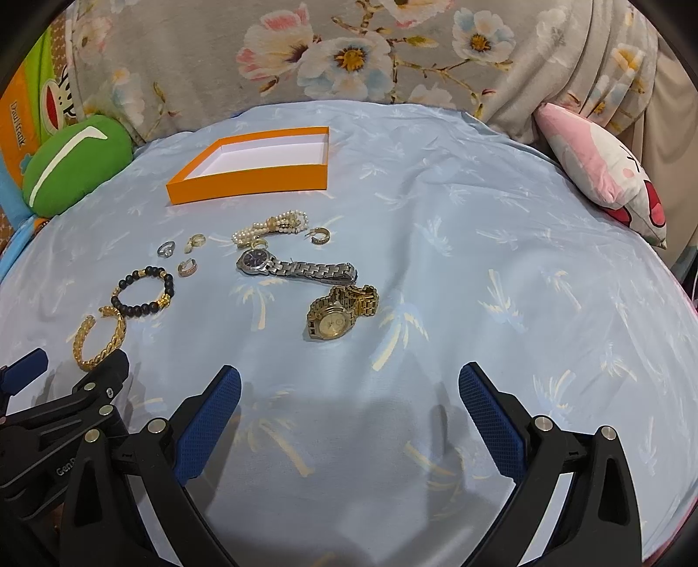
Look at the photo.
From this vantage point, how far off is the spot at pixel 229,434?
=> ~11.2 centimetres.
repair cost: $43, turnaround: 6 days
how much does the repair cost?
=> the repair costs $43.
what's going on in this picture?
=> an open robot gripper is over a bed with a light blue patterned sheet, where watches, bracelets, rings and an open orange box are laid out, with cushions and a floral curtain behind.
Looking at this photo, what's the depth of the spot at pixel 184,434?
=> ~6.2 centimetres.
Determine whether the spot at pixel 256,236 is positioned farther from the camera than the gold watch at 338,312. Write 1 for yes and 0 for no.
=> 1
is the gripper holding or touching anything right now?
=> no, the gripper's jaws are open and empty.
